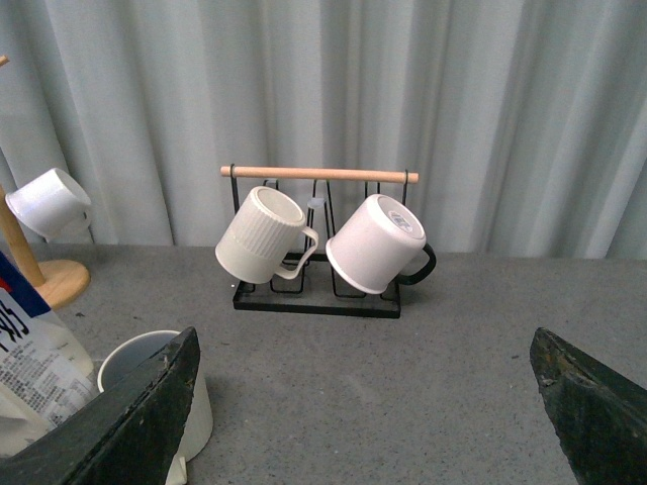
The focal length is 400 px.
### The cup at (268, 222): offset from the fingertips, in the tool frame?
7.2 centimeters to the left; 13.5 centimeters down; 33.4 centimeters forward

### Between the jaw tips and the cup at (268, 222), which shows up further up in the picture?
the cup at (268, 222)

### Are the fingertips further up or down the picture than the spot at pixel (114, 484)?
up

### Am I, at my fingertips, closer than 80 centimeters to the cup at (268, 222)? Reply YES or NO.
YES

